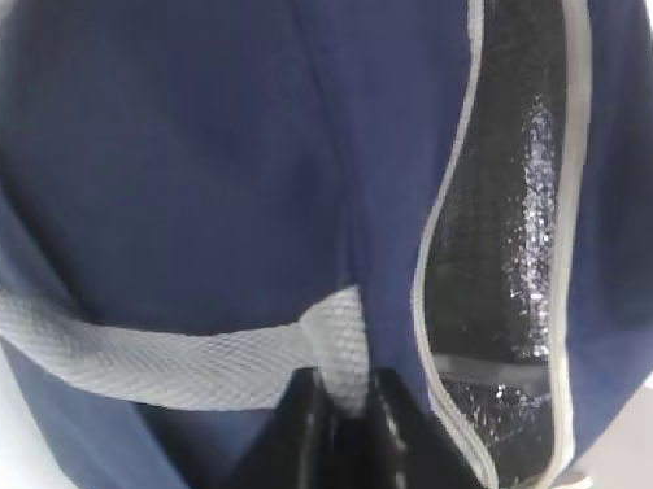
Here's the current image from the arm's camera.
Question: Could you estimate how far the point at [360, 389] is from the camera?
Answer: Approximately 10.1 centimeters

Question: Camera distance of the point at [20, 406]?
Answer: Approximately 27.1 centimeters

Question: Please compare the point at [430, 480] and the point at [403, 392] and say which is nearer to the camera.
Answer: The point at [430, 480]

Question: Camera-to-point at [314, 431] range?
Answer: Approximately 9.3 centimeters

